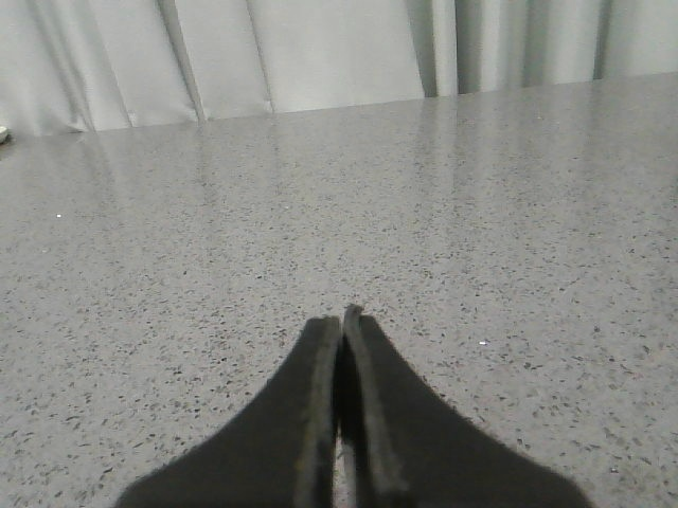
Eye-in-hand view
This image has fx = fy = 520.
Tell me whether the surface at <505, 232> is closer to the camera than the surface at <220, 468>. no
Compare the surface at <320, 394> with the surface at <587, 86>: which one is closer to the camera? surface at <320, 394>
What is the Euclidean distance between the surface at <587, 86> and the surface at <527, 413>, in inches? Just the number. 22.0
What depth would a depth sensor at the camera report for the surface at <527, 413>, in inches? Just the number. 7.5
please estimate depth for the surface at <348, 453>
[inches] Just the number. 3.9
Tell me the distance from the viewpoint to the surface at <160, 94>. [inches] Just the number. 25.9
